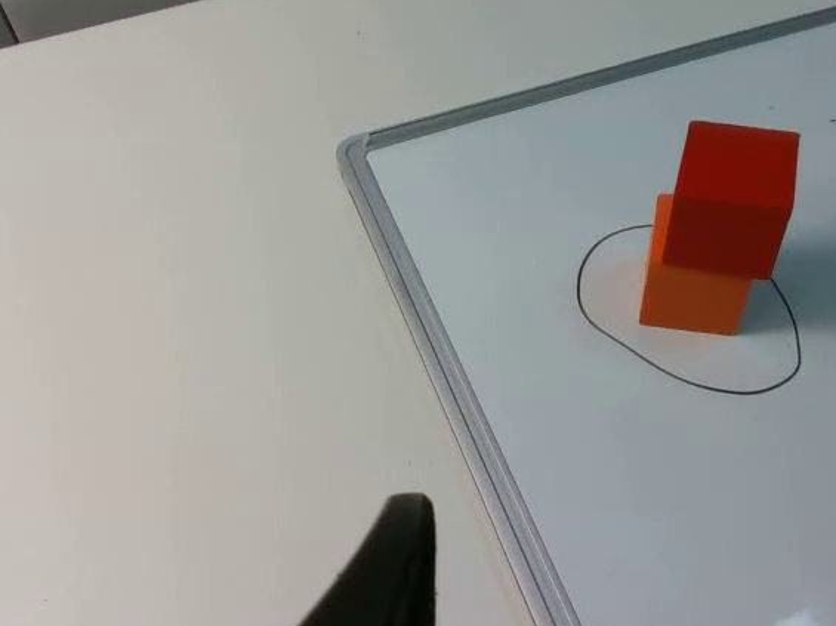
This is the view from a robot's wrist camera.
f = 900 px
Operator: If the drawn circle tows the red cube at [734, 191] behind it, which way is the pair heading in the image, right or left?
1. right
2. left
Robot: 2
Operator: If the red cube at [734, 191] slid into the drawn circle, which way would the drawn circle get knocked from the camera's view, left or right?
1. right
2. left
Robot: 2
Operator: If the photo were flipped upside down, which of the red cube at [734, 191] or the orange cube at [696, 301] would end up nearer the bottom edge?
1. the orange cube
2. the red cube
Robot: 2
